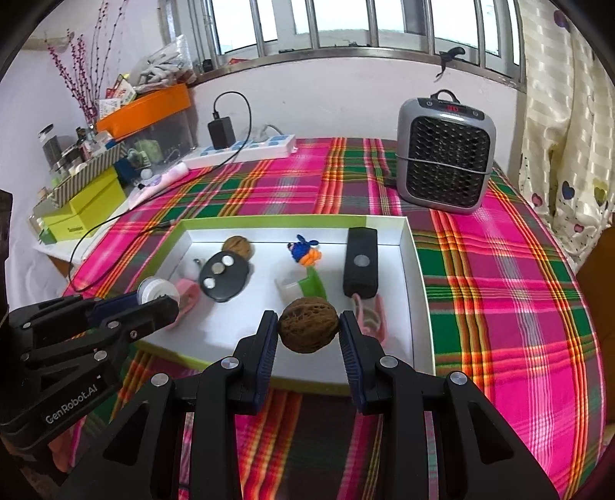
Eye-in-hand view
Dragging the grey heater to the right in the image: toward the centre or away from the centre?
away from the centre
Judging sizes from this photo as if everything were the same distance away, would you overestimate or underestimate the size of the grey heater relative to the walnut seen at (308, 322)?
underestimate
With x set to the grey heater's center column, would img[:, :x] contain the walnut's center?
yes
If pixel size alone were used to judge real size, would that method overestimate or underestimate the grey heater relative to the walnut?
underestimate
